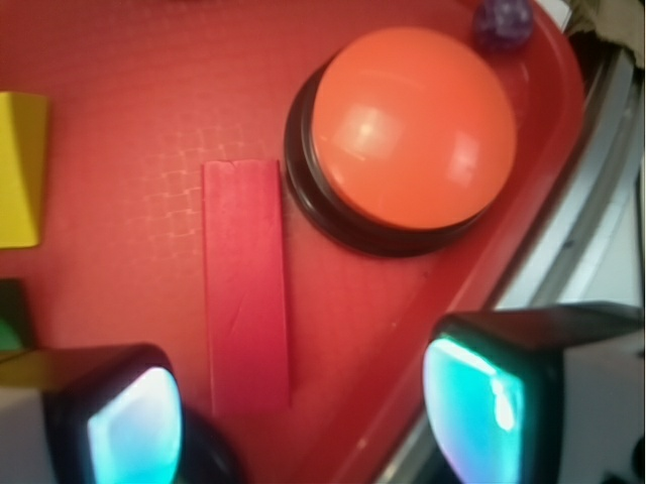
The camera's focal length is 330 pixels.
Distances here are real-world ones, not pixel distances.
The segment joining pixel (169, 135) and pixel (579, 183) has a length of 171 millimeters.
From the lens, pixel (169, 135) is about 137 millimeters away.
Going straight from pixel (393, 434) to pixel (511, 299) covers 67 millimeters.
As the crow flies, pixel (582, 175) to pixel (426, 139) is 79 millimeters.
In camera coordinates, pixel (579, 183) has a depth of 128 millimeters.
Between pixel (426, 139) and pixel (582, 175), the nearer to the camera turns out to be pixel (426, 139).
